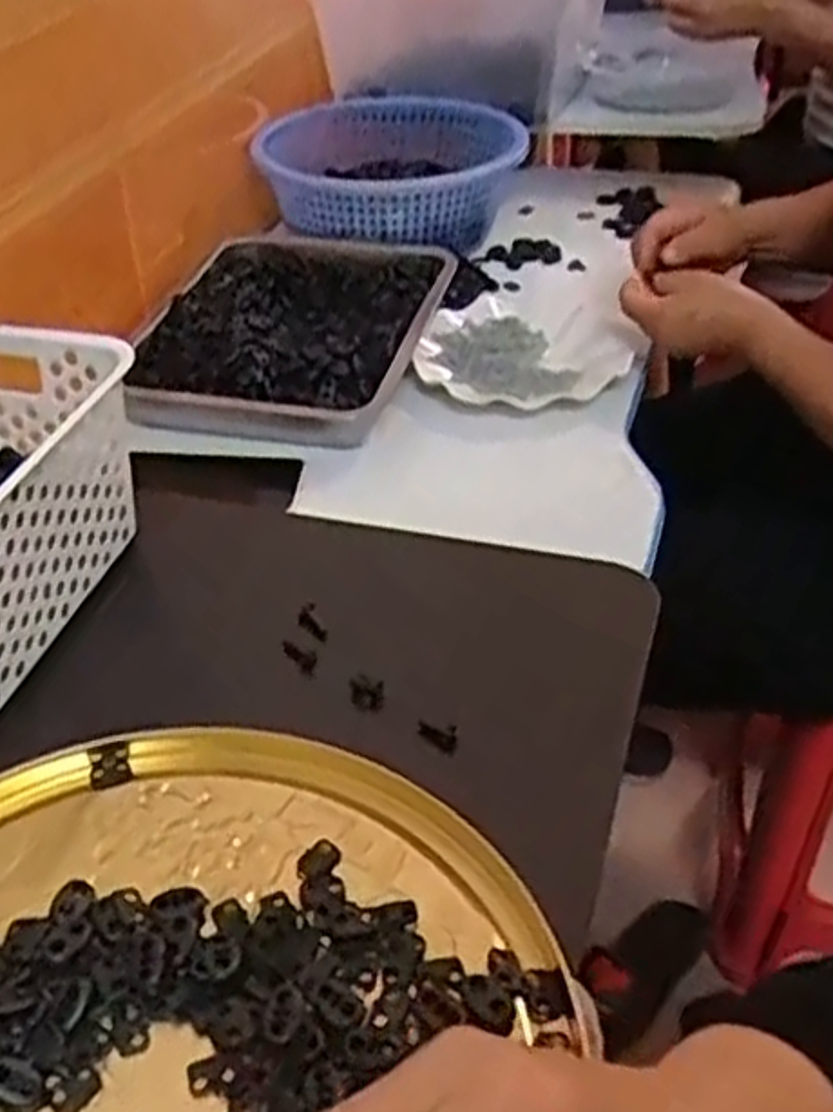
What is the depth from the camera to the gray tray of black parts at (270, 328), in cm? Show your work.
Opposite edges: (137, 336), (411, 361)
True span across the line of sight ~ 24.5 cm
Span in pixels = sqrt((411 - 137)**2 + (361 - 336)**2) = 275 px
Focal length ~ 1160 px
Depth = focal length * true span / span in pixels = 1160 * 24.5 / 275 = 103.3 cm
